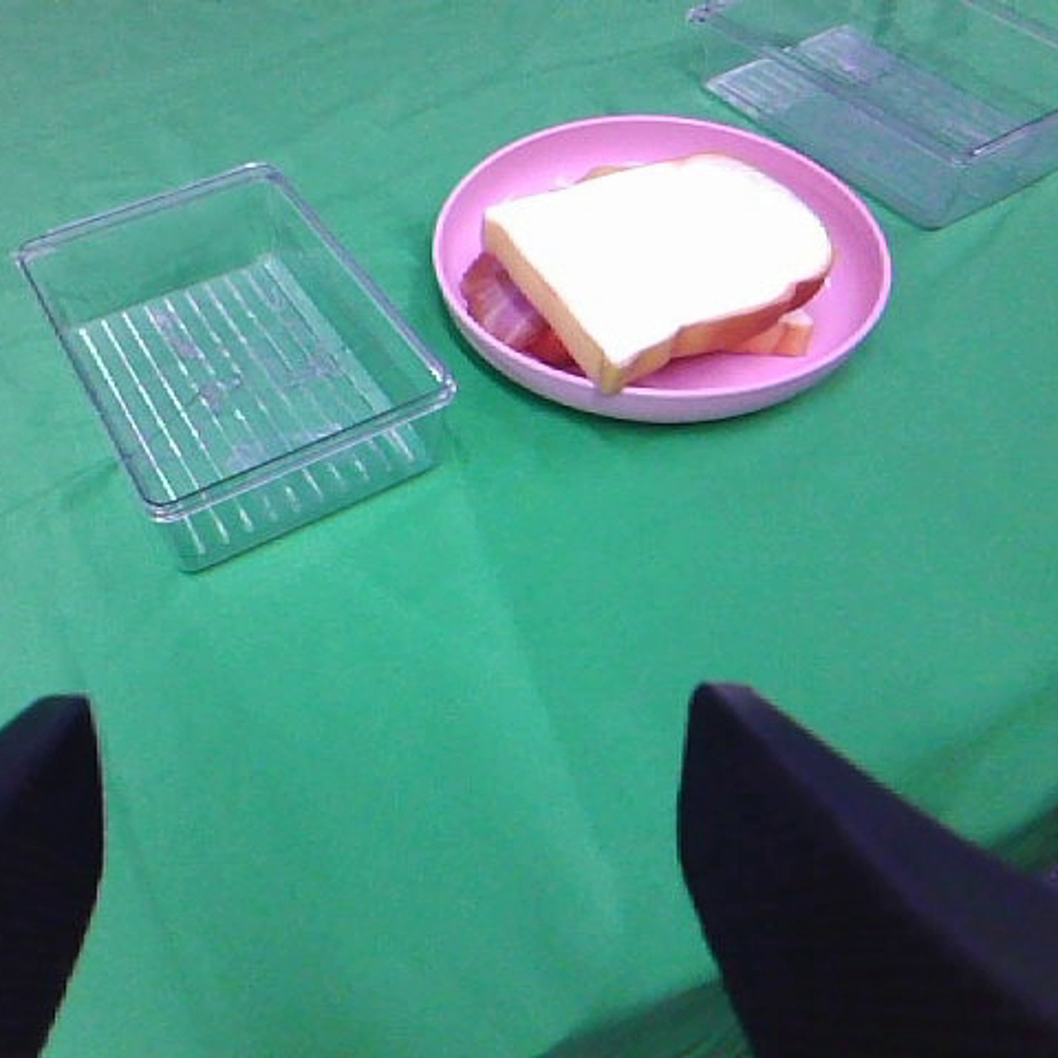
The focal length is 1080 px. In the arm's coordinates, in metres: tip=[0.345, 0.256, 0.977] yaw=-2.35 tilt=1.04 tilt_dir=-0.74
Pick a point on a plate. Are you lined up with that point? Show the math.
Plate: pixel (721, 384)
Where the gripper would land if lowered vertically: below the picture
Offset right in the picture ≈ 0.143 m
Offset up in the picture ≈ 0.288 m
Picture right, in the arm's axes = (cos(yaw), sin(yaw)) = (cos(-2.35), sin(-2.35)) = (-0.703, -0.711)
Picture up, in the arm's axes = (-sin(yaw), cos(yaw)) = (0.711, -0.703)
Move = offset right · picture right + offset up · picture up = 0.143 · (-0.703, -0.711) + 0.288 · (0.711, -0.703) = (0.104, -0.304) m
Goal = tip + move = (0.345, 0.256) + (0.104, -0.304) = (0.449, -0.048) m
Distance to move = √(0.104² + (-0.304)²) = 0.321 m
Lined up (within 0.02 m)? 0.321 ≥ 0.02, so no
